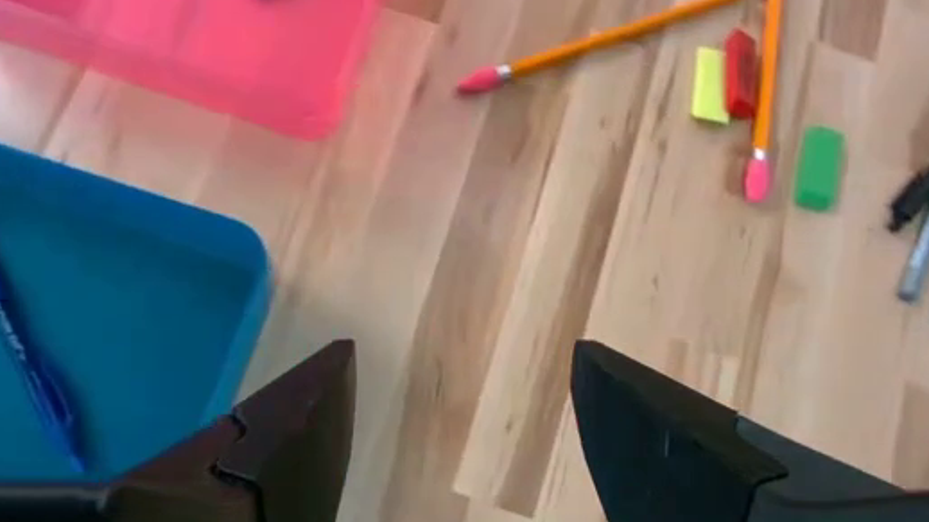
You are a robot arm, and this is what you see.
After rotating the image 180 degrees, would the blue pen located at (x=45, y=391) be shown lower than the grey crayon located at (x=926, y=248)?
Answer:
no
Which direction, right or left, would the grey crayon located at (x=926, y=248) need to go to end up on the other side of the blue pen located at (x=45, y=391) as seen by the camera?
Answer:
left
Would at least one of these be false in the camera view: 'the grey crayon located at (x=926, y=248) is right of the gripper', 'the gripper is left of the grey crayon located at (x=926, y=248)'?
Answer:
no
